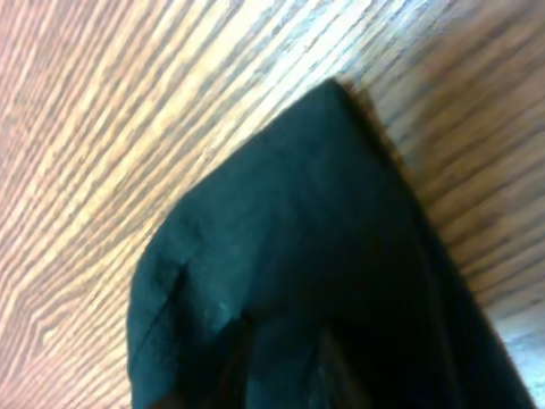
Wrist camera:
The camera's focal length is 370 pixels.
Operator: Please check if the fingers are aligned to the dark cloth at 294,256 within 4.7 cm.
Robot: Yes.
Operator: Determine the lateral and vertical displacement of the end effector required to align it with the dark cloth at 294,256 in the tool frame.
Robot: 0.3 cm right, then 2.1 cm up.
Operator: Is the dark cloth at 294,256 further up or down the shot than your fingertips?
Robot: Up.
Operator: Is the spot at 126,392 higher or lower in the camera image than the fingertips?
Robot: Lower.
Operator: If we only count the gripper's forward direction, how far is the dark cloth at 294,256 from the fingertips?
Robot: 0.7 cm forward.
